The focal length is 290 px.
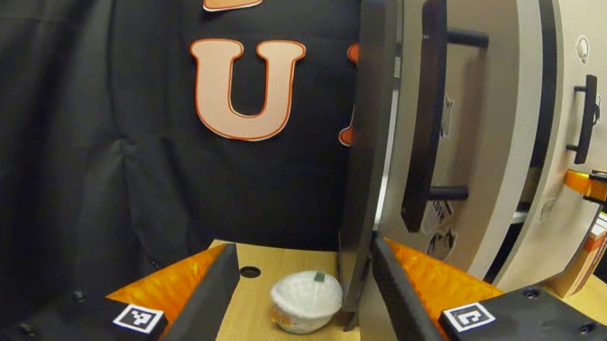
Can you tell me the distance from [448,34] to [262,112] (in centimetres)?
66.8

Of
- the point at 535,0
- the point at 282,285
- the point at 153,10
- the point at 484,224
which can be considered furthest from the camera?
the point at 153,10

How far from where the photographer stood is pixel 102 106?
2.187ft

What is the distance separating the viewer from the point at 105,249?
70.6cm

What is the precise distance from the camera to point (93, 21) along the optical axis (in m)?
0.558

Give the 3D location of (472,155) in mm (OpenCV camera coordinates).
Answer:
(97, -5, 147)

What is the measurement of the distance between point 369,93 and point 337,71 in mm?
284

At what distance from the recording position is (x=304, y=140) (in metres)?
0.774

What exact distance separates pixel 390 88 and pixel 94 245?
2.921ft

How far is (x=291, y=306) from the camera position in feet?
1.608

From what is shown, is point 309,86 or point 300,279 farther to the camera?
point 309,86

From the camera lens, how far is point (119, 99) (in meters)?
0.710

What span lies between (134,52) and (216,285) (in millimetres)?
872

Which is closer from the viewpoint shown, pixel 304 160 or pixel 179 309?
pixel 179 309

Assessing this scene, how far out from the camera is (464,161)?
157mm

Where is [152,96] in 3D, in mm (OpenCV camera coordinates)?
(-466, -238, 771)

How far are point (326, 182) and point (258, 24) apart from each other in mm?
534

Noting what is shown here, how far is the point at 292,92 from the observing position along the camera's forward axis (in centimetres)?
72.7

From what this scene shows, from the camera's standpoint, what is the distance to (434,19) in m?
0.117

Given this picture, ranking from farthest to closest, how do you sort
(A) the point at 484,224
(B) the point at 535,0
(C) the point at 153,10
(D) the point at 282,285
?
(C) the point at 153,10
(D) the point at 282,285
(A) the point at 484,224
(B) the point at 535,0

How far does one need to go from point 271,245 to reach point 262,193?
223mm

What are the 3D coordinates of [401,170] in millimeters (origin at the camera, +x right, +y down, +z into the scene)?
(122, 4, 347)

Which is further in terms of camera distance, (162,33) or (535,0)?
(162,33)
